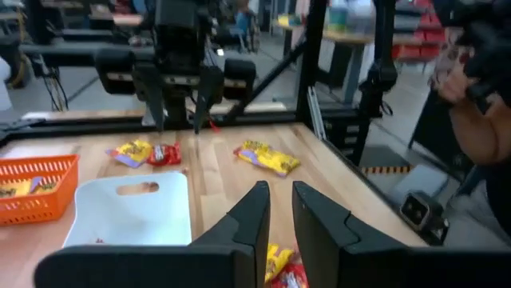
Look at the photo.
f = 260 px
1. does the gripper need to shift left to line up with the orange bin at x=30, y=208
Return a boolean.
true
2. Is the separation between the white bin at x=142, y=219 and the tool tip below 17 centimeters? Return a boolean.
false
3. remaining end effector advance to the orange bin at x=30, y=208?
8.3 inches
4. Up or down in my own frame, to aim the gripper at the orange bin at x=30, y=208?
down
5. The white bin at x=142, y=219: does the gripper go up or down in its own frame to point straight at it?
down
